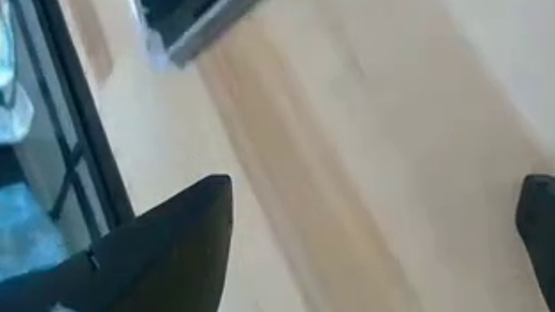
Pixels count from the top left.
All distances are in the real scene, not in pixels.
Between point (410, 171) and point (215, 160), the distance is 2.9 in.
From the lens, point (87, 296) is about 2.7 in away.
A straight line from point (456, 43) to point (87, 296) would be 3.5 in long.
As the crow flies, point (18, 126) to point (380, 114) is 112.8 in.
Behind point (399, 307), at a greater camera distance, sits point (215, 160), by 1.9 in.
